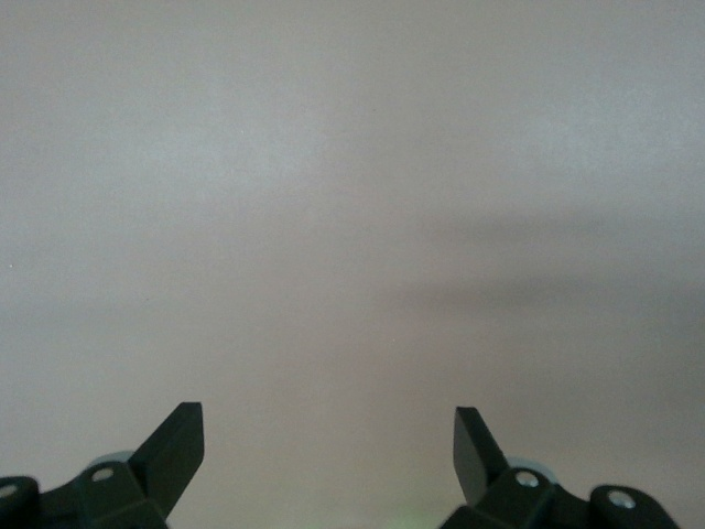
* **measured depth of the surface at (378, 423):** 63.3 centimeters
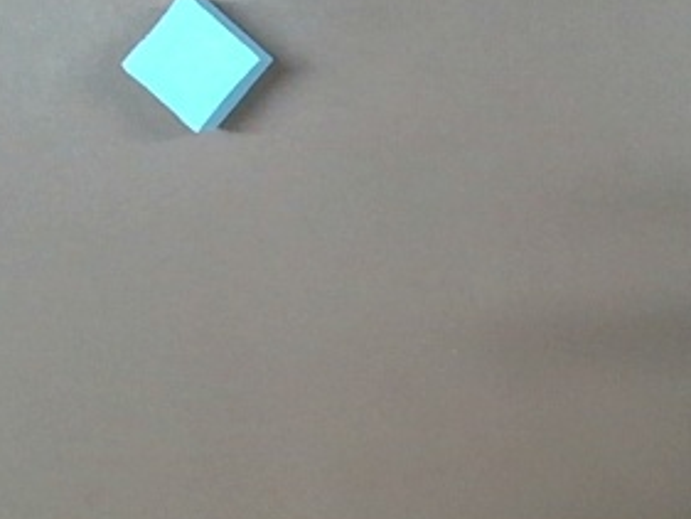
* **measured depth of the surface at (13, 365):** 67.6 centimeters
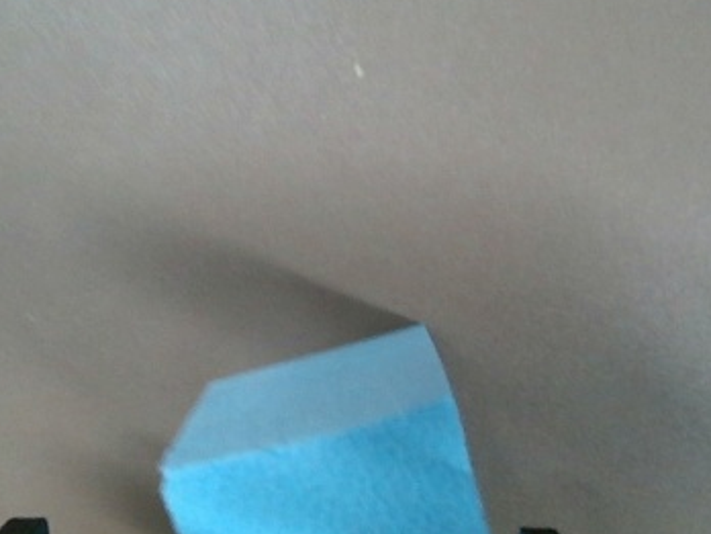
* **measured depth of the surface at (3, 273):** 20.8 centimeters
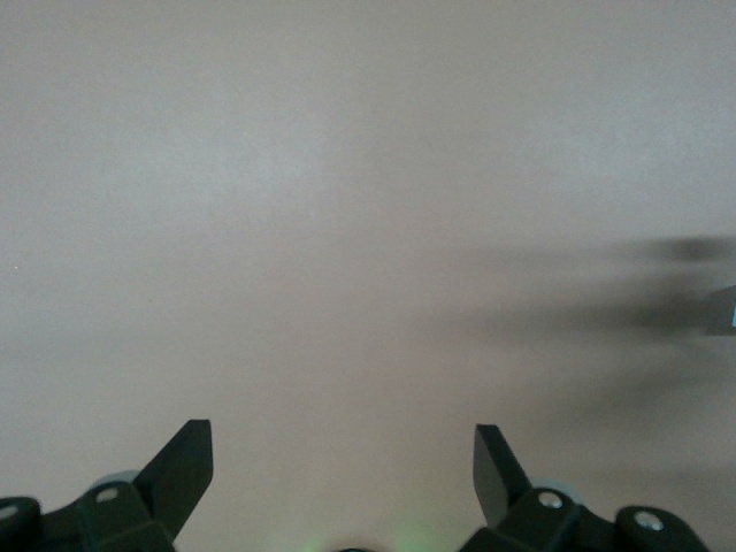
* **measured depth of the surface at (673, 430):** 64.6 centimeters
